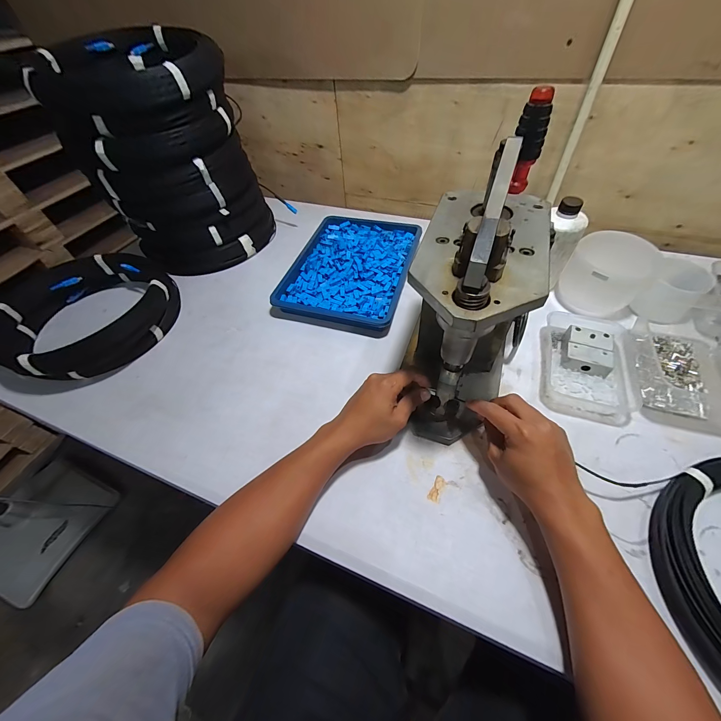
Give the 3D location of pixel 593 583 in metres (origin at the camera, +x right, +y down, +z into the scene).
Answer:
(0.206, 0.197, 0.273)

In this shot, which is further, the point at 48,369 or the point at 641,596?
the point at 48,369

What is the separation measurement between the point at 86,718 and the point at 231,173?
2.423ft

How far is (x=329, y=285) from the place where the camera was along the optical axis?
0.639 m

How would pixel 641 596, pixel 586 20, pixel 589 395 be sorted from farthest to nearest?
1. pixel 586 20
2. pixel 589 395
3. pixel 641 596

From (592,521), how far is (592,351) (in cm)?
27.7

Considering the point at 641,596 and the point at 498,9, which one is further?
the point at 498,9

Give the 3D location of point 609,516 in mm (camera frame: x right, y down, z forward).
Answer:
(297, 186, 369)

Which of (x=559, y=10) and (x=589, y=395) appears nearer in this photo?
(x=589, y=395)

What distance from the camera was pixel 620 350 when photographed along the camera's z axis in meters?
0.493

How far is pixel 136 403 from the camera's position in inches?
19.65

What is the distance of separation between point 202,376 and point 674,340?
77.9 cm

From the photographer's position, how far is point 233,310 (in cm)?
62.4

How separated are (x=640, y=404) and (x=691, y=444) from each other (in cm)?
6.9

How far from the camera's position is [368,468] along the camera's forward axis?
16.27 inches

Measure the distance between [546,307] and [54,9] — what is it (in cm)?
136.2

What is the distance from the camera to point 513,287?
0.297 metres

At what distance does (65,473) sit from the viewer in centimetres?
105.5

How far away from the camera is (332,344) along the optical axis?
1.838ft

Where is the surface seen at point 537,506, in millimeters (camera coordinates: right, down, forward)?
(181, 149, 315)

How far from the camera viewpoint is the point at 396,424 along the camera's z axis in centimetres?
39.0

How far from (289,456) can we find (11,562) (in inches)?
48.38

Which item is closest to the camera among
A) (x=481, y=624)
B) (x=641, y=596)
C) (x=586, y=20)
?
(x=641, y=596)
